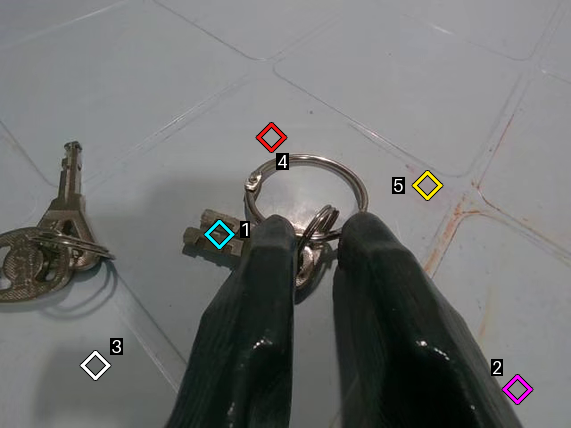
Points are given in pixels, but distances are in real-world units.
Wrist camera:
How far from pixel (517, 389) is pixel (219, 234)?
9.0 cm
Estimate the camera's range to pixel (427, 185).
13.2 cm
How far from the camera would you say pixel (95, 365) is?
9.1 cm
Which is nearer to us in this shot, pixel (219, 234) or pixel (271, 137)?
pixel (219, 234)
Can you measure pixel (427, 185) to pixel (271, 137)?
6.1 cm
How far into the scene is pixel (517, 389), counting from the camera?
9.4 cm
